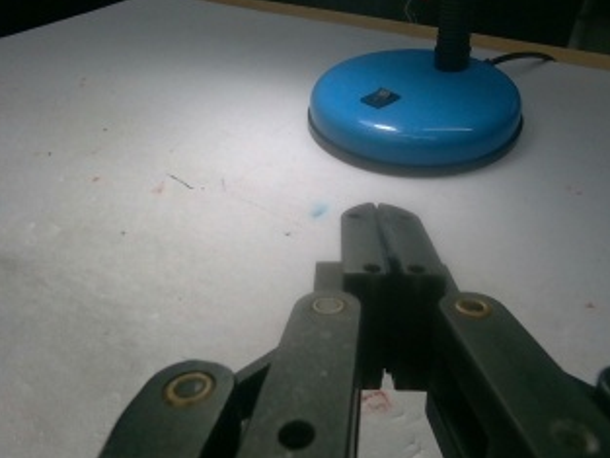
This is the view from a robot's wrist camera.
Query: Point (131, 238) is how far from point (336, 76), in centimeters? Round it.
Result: They're about 17 centimeters apart.
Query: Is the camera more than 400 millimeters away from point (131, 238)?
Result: no
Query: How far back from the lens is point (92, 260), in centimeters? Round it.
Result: 21 centimeters.
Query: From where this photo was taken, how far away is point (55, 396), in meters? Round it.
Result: The camera is 0.16 meters from point (55, 396).
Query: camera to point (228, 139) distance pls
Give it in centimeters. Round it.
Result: It's 29 centimeters away.
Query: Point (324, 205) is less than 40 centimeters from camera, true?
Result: yes
